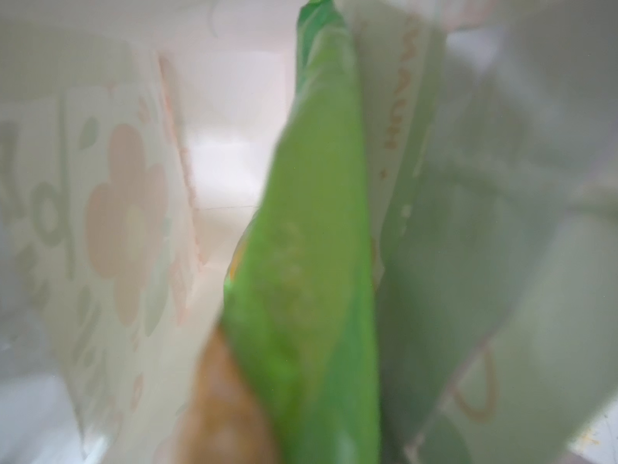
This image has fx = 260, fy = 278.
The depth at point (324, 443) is 4.6cm.
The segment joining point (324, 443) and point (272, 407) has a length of 1.3cm.
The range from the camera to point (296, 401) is 4.2cm.
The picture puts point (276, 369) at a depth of 4.2cm.
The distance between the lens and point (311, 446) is 4.6cm.
